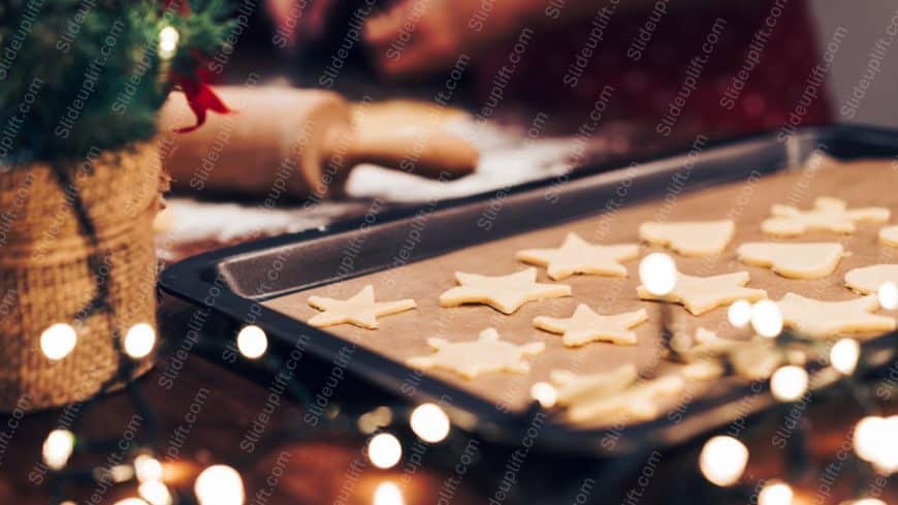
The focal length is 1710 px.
Prompt: What does the raw cookie dough cutout located at (478, 355) measure lengthwise? I need it in inches. No need to be exact.
Response: 3

Prompt: Test: the wooden rolling pin located at (296, 146) width greater than 7 inches? Write 1 for yes and 0 for no.
Response: 0

Prompt: Taking depth into account, what's the distance between the red ribbon located at (199, 100) and the raw cookie dough cutout located at (478, 355)? I need it in inches. No need to be exact.
Response: 8

Prompt: So how far away from us is the red ribbon located at (199, 100) in this picture? I need it in inches. No need to be exact.
Response: 37

Prompt: At what distance from the camera does the raw cookie dough cutout located at (478, 355) appear? I need it in inches. No need to be exact.
Response: 35

Prompt: Guess how far the wooden rolling pin located at (296, 146) is from the lens. I need it in inches. No need to be exact.
Response: 48

